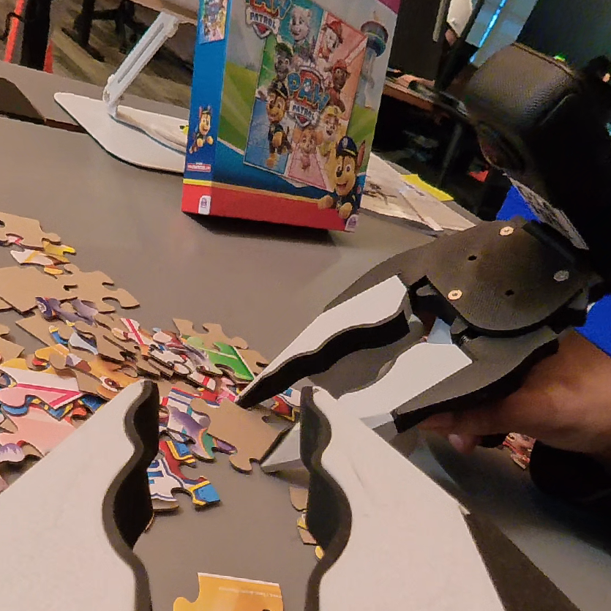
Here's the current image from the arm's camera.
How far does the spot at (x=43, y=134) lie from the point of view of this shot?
53.6 centimetres
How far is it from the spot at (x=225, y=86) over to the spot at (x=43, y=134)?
17.3 centimetres
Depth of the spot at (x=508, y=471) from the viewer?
36.7 centimetres
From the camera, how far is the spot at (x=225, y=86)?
48.4 centimetres
